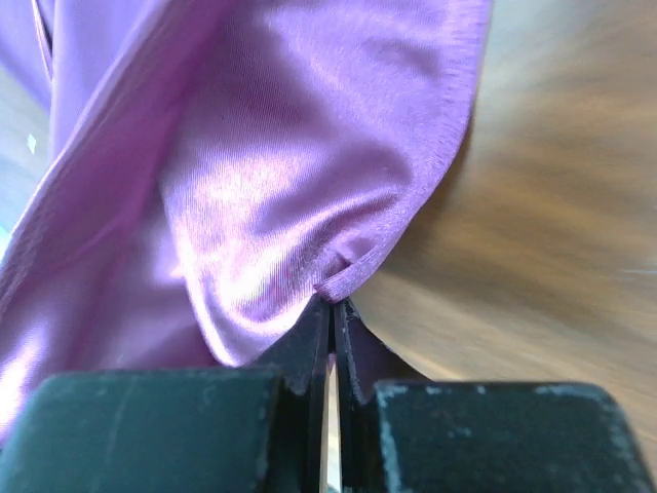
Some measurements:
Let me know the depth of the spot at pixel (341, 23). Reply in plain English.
Estimated at 11.1 centimeters.
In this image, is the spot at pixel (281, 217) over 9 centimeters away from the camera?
yep
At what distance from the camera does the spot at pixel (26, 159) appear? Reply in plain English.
The camera is 30.7 centimeters from the spot at pixel (26, 159).
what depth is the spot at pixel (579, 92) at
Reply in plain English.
It's 9.0 centimeters away.
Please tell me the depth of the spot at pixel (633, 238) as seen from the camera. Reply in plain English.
Around 10.0 centimeters.
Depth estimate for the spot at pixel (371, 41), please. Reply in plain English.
Somewhere near 11.0 centimeters.
